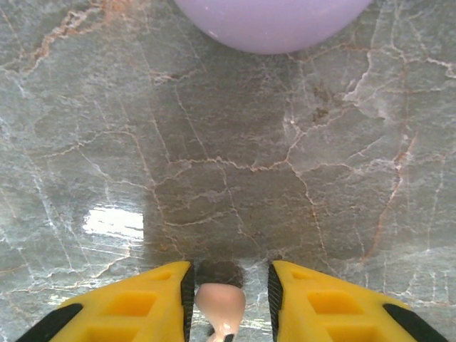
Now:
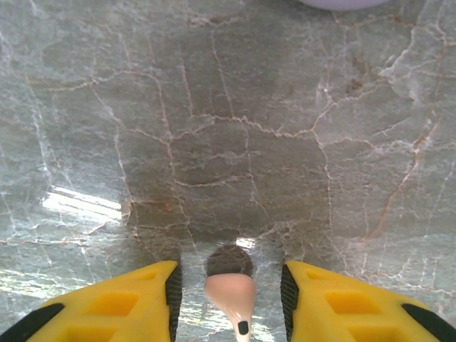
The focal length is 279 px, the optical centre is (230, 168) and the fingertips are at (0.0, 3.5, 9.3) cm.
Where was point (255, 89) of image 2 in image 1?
[224, 131]
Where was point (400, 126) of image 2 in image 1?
[375, 145]
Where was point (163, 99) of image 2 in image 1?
[142, 151]
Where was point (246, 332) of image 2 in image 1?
out of view
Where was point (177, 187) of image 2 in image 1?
[167, 227]
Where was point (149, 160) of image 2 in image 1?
[139, 206]
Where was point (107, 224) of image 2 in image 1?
[111, 267]
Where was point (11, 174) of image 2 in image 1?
[23, 232]
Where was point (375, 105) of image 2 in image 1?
[345, 128]
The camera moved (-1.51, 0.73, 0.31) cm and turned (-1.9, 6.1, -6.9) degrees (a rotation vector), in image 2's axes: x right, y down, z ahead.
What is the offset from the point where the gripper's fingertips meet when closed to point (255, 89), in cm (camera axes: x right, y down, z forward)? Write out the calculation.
Same point in image 1: (224, 131)
Lens distortion: small
Without the rotation = (224, 131) rotated by (1.9, -6.1, 6.9) degrees = (199, 119)
Parallax in x = 199 - 255 = -56 px
Pixels from centre = 199 - 230 = -31 px
Depth = (focal length × move right - pixels from centre × move ahead) / parallax = (279 × (-1.51) - (-31) × 0.31) / (-56) = (-421.29 - (-9.61)) / (-56) = -411.68 / (-56) = 7.4 cm
Right of the camera = (x - centre x) × depth / focal length = (255 - 230) × 7.4 / 279 = 0.7 cm
Down from the camera = (y - centre y) × depth / focal length = (89 - 168) × 7.4 / 279 = -2.1 cm
From the fingertips = (right, down, depth) - fingertips = (0.7, -2.1, 7.4) - (0.0, 3.5, 9.3) = (0.7, -5.6, -1.9) cm
Between the fingers? no
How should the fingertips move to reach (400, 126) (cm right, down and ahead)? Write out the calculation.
Same point in image 1: (375, 145)
Lens distortion: small
Without the rotation = (375, 145) rotated by (1.9, -6.1, 6.9) degrees = (342, 152)
Parallax in x = 342 - 400 = -58 px
Pixels from centre = 342 - 230 = 112 px
Depth = (focal length × move right - pixels from centre × move ahead) / parallax = (279 × (-1.51) - 112 × 0.31) / (-58) = (-421.29 - 34.72) / (-58) = -456.01 / (-58) = 7.9 cm
Right of the camera = (x - centre x) × depth / focal length = (400 - 230) × 7.9 / 279 = 4.8 cm
Down from the camera = (y - centre y) × depth / focal length = (126 - 168) × 7.9 / 279 = -1.2 cm
From the fingertips = (right, down, depth) - fingertips = (4.8, -1.2, 7.9) - (0.0, 3.5, 9.3) = (4.8, -4.7, -1.4) cm
Between the fingers? no
